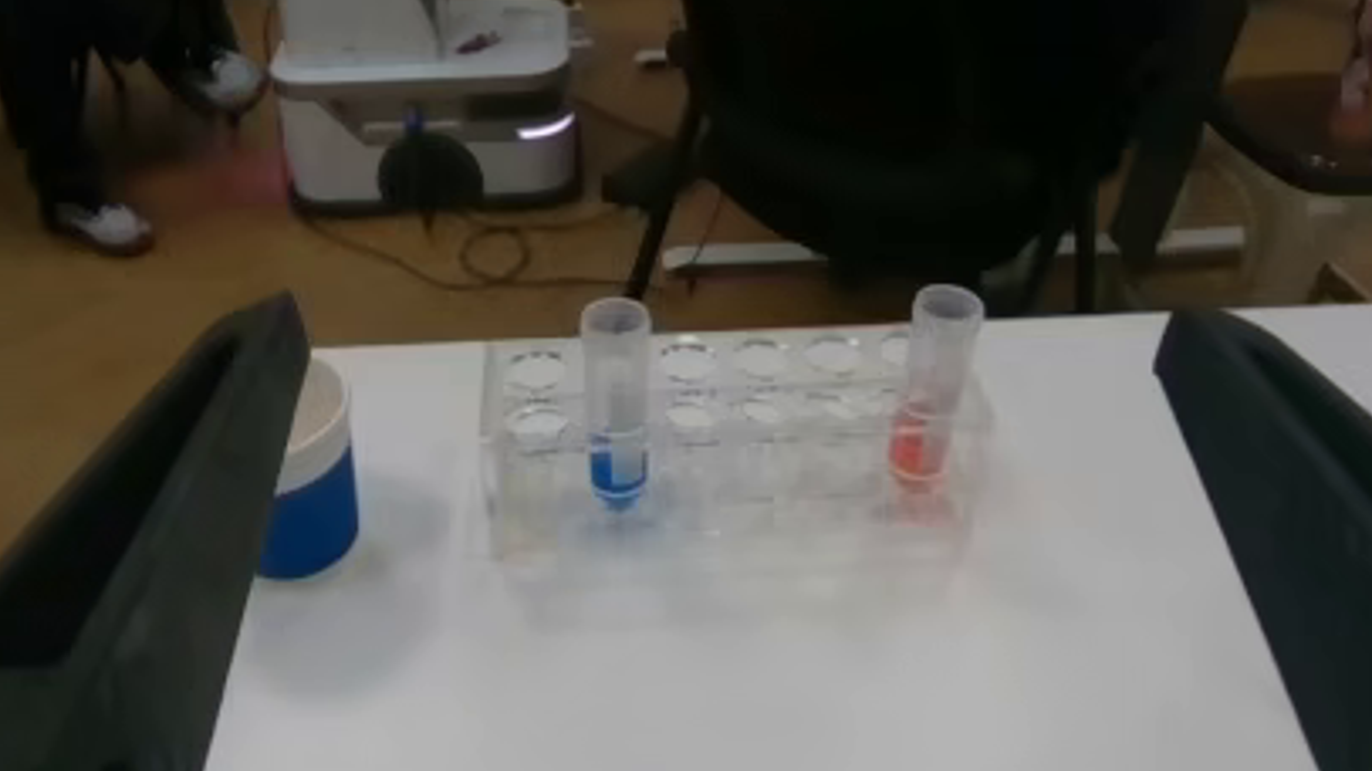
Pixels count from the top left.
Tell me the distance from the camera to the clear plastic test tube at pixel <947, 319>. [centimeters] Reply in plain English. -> Its depth is about 49.0cm.
